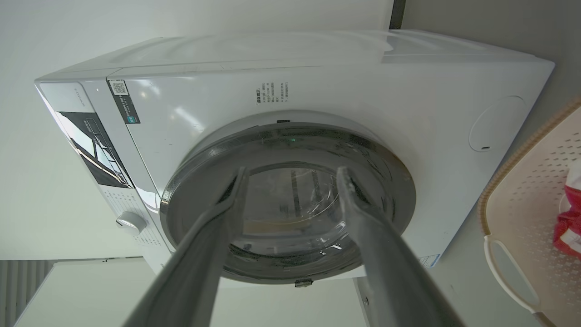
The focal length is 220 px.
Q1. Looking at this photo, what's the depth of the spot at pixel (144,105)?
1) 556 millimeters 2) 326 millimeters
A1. 2) 326 millimeters

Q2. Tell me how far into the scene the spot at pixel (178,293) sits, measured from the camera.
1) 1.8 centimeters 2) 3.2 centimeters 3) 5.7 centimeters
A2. 3) 5.7 centimeters

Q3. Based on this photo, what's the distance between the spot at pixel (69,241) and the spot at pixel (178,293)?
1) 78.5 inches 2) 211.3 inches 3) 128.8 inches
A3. 1) 78.5 inches

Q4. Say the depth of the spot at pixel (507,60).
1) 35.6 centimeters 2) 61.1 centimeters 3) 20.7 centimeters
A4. 1) 35.6 centimeters

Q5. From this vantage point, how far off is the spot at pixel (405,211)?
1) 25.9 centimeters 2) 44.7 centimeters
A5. 2) 44.7 centimeters

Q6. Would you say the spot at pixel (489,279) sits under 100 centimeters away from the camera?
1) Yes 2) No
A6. 1) Yes

